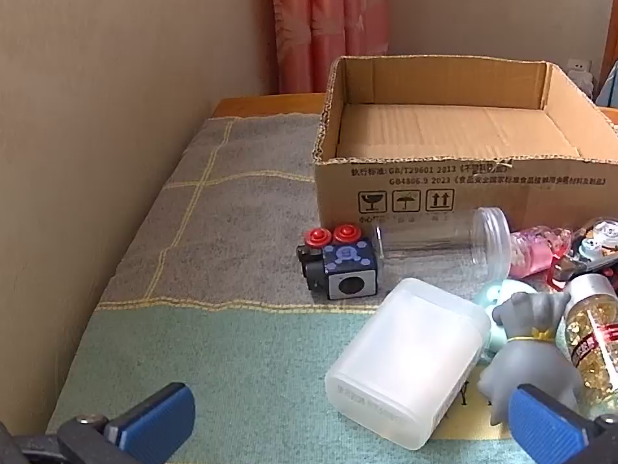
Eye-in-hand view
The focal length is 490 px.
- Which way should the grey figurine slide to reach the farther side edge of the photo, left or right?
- left
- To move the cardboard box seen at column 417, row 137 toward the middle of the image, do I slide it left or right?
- left
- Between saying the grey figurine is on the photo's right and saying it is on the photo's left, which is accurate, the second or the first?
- the first
